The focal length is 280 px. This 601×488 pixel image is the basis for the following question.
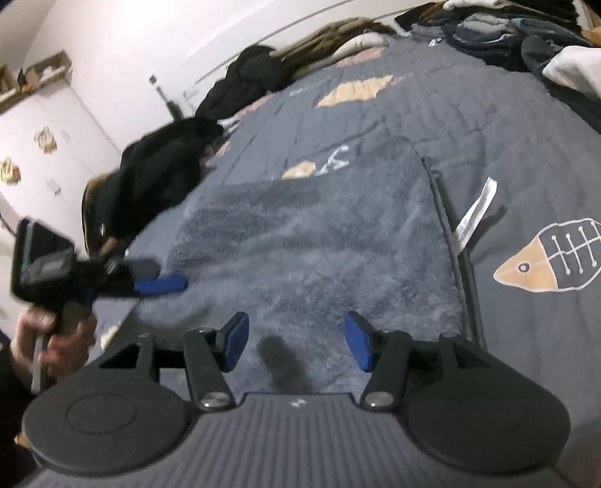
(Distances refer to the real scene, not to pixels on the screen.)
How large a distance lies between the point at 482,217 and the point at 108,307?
0.61 metres

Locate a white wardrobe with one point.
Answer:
(45, 143)

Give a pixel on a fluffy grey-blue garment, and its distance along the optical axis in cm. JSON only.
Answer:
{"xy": [319, 233], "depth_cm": 22.7}

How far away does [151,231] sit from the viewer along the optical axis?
0.61m

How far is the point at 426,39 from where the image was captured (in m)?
0.74

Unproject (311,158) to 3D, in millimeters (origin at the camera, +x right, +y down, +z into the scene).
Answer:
(22, -150, 435)

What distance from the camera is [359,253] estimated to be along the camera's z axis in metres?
0.19

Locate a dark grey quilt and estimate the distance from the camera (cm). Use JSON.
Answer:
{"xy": [526, 143], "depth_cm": 20.8}

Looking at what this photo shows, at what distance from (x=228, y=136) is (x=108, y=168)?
186.0 centimetres

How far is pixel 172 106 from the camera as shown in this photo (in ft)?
5.76

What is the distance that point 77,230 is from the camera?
5.550ft

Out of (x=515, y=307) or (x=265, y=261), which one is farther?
(x=265, y=261)

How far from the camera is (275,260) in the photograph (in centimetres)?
23.6

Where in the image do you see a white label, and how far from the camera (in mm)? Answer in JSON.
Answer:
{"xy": [475, 210], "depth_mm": 179}

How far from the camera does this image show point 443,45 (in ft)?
2.08

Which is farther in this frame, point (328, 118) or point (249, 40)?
point (249, 40)

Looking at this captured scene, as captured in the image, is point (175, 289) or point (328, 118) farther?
point (328, 118)

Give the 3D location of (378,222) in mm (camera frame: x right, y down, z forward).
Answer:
(60, -22, 199)

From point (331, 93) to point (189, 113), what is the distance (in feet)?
5.04

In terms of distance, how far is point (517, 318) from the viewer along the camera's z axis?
128 millimetres

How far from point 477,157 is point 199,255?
31.7cm
